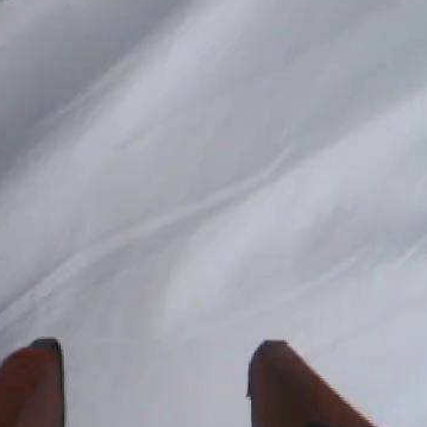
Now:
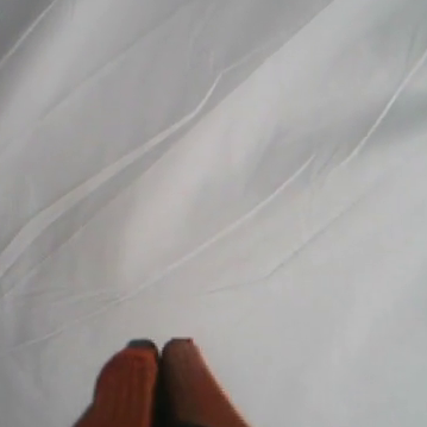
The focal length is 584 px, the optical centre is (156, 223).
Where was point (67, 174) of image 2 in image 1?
[125, 213]
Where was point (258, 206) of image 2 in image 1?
[306, 283]
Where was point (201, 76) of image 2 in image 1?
[273, 146]
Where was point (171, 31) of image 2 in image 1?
[252, 98]
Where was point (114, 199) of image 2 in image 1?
[166, 247]
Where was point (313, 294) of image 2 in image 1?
[345, 384]
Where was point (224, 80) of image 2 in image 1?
[294, 153]
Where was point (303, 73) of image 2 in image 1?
[373, 162]
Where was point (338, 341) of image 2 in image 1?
out of view
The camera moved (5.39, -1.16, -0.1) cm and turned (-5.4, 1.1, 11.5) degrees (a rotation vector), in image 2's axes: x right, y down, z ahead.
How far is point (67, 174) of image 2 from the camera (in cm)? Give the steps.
Same point in image 1: (125, 213)
Lens distortion: small
Corrected for the turn = (125, 213) rotated by (5.4, -1.1, -11.5) degrees = (107, 166)
Disparity in x = 107 − 67 = 40 px
Pixels from centre = 107 − 156 = -49 px
Depth = (focal length × move right − pixels from centre × move ahead) / disparity = (584 × 5.39 − (-49) × (-0.1)) / 40 = (3147.76 − 4.9) / 40 = 3142.86 / 40 = 78.6 cm
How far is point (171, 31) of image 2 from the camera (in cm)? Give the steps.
Same point in image 1: (252, 98)
Lens distortion: small
Corrected for the turn = (252, 98) rotated by (5.4, -1.1, -11.5) degrees = (210, 24)
Disparity in x = 210 − 171 = 39 px
Pixels from centre = 210 − 156 = 54 px
Depth = (focal length × move right − pixels from centre × move ahead) / disparity = (584 × 5.39 − 54 × (-0.1)) / 39 = (3147.76 − (-5.4)) / 39 = 3153.16 / 39 = 80.9 cm
